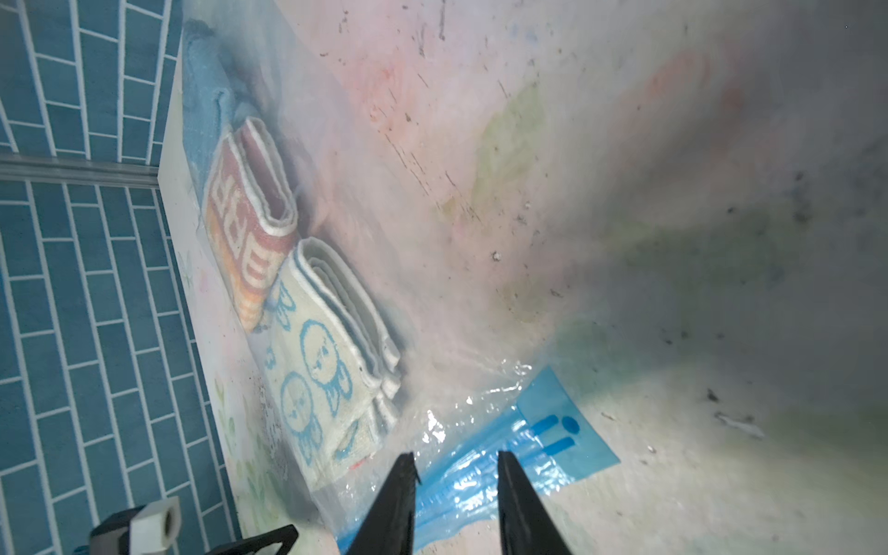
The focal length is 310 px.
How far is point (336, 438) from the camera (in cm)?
21.5
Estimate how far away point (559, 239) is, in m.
0.126
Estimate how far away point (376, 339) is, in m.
0.201
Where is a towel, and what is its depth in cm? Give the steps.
Position in the image: (331, 361)
Edges: (291, 253), (366, 456)
Size in pixels = √((366 - 291)² + (456 - 253)²) = 216 px
True size ≈ 14.1 cm
Distance = focal length × true size / size in pixels = 310 × 14.1 / 216 = 20.2 cm
